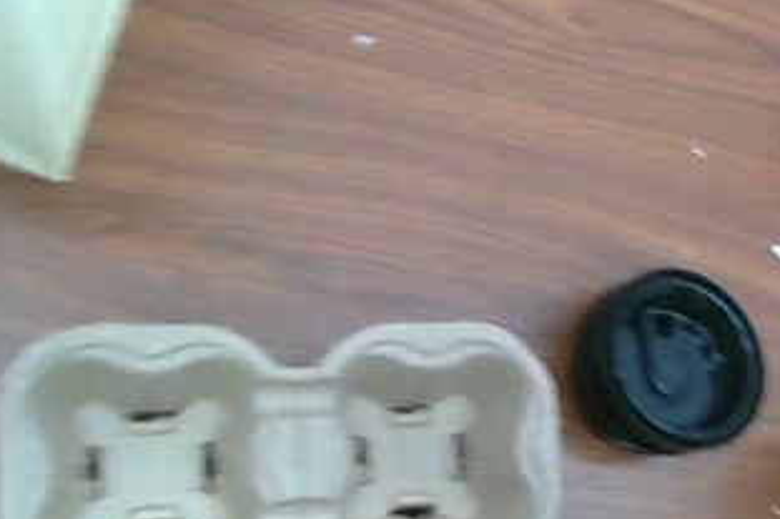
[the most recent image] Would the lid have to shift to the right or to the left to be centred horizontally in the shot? Left.
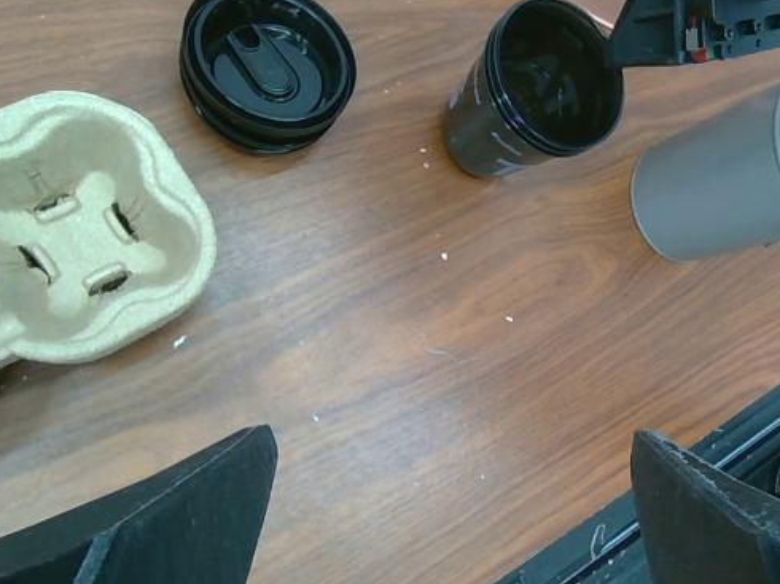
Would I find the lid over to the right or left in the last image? Left.
